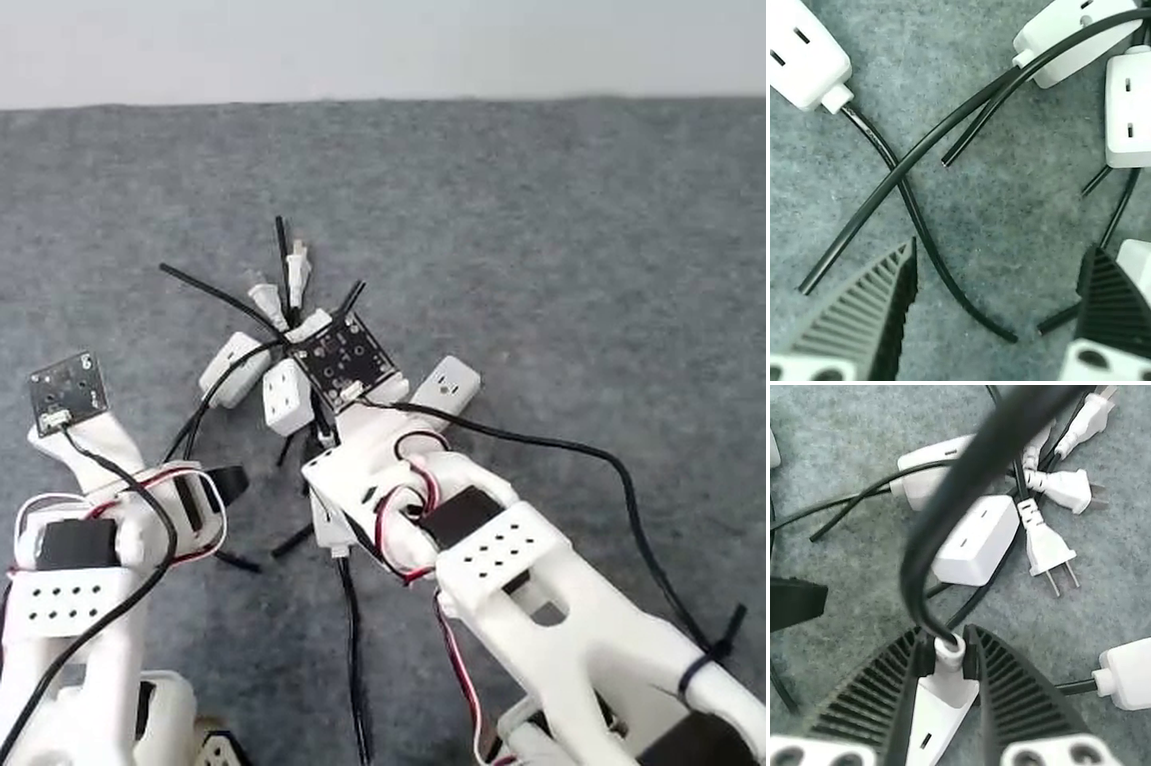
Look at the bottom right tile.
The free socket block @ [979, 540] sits one hundred sixty-three millimetres from the camera.
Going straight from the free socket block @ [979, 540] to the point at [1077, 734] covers ninety-eight millimetres.
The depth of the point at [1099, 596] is one hundred ninety-three millimetres.
